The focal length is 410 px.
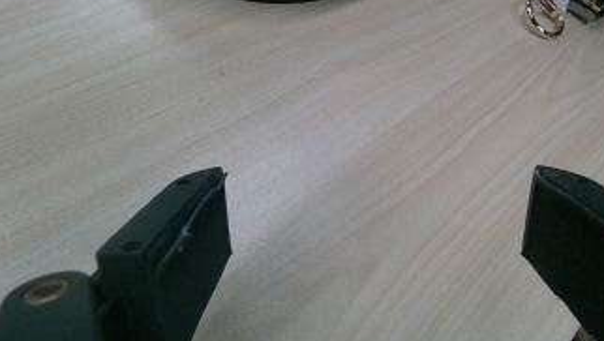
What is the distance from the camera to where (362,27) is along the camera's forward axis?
0.657ft

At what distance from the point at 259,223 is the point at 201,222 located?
6.1 centimetres

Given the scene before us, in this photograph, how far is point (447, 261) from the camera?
0.496 ft

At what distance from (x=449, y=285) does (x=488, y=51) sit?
13.3cm

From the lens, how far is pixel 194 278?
8.1 centimetres

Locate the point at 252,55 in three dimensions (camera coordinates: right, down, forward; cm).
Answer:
(-2.1, -5.0, 17.9)

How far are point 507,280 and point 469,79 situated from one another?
0.100 meters

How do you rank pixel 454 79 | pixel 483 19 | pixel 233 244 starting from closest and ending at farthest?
pixel 233 244
pixel 454 79
pixel 483 19

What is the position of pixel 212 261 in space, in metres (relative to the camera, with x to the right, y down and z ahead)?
(-0.019, 0.020, 0.090)

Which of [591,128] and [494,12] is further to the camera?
[494,12]

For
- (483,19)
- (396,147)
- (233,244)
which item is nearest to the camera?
(233,244)

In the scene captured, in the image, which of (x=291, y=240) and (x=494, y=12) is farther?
(x=494, y=12)

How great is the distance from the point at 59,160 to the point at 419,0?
0.613 feet

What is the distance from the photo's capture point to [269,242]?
14.3 cm

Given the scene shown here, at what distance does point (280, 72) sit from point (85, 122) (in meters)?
0.077

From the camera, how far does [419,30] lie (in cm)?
20.7

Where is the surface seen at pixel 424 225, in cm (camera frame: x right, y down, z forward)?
(4.8, 2.2, 15.6)

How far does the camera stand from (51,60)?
0.525 ft

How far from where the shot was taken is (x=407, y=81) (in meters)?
0.189

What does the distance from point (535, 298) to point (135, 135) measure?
0.532ft

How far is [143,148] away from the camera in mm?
151

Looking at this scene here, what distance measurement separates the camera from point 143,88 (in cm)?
16.2
